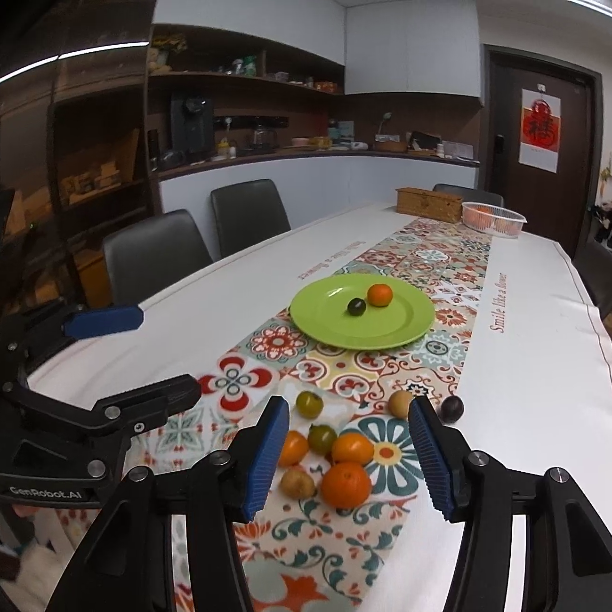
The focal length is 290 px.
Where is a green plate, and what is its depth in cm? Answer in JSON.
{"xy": [326, 325], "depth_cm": 42.3}
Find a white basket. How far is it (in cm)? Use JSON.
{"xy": [493, 218], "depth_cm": 88.1}
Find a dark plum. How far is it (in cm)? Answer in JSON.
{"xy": [452, 408], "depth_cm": 27.7}
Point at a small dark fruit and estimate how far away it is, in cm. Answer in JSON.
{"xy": [357, 307], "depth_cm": 43.9}
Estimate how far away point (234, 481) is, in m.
0.072
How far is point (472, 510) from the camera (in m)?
0.062
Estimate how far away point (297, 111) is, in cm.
179.0
